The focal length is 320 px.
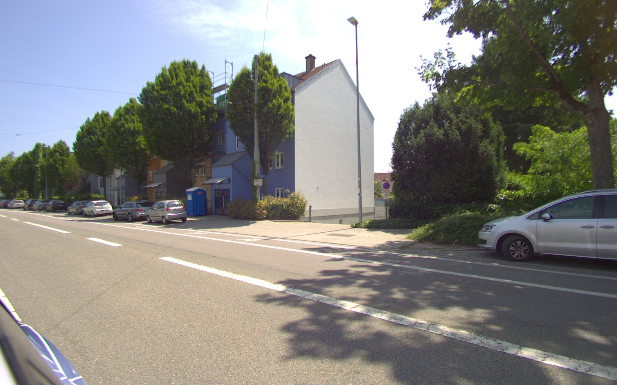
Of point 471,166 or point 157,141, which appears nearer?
point 471,166

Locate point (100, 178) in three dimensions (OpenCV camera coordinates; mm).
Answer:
(-32651, -2045, 51565)

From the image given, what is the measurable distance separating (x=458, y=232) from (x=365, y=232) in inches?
161

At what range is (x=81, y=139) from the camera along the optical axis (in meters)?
40.9

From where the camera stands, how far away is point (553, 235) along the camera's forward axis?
23.8 feet

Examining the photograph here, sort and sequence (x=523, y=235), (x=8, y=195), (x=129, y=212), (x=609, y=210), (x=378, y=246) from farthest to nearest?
(x=8, y=195) → (x=129, y=212) → (x=378, y=246) → (x=523, y=235) → (x=609, y=210)

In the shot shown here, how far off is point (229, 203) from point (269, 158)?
411cm

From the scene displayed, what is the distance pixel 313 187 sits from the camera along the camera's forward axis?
995 inches

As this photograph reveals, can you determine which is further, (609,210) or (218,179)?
(218,179)

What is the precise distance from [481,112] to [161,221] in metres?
18.8

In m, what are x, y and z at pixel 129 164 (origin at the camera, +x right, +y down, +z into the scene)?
(-18.76, -2.83, 34.64)

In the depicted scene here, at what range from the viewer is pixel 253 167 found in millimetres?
26290

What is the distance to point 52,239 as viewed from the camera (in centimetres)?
1172

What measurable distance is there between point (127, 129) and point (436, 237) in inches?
1333

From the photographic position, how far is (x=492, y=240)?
8087 mm

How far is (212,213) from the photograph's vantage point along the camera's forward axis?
26413 mm

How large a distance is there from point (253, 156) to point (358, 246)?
13.9m

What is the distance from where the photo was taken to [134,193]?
4063cm

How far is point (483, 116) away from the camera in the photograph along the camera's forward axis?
15.1 m

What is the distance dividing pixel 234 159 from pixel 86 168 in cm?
2774

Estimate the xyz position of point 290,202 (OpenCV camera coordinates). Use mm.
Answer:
(-903, 779, 22395)

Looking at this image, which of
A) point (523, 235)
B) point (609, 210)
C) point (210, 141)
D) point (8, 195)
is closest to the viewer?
point (609, 210)

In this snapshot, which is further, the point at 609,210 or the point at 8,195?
the point at 8,195
